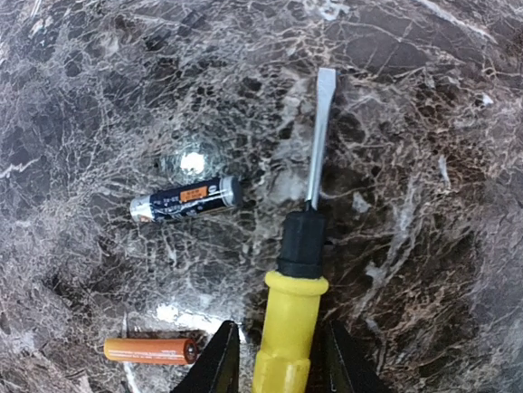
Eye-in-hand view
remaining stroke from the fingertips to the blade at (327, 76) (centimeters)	4
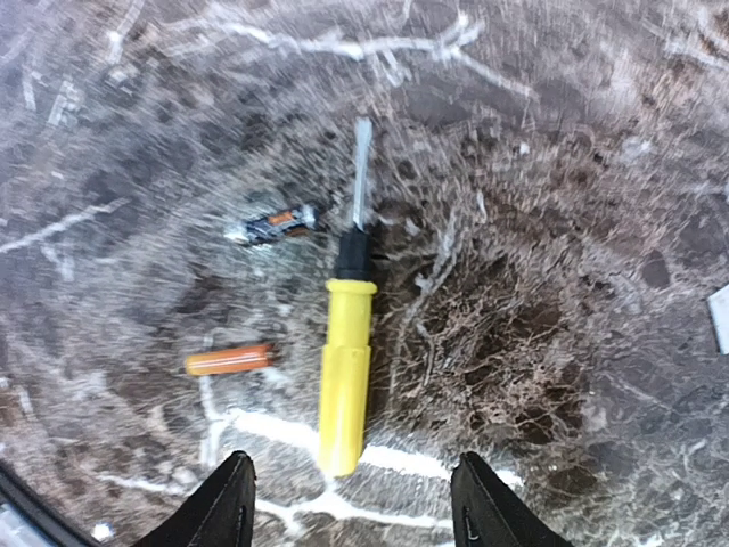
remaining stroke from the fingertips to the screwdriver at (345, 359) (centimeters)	6
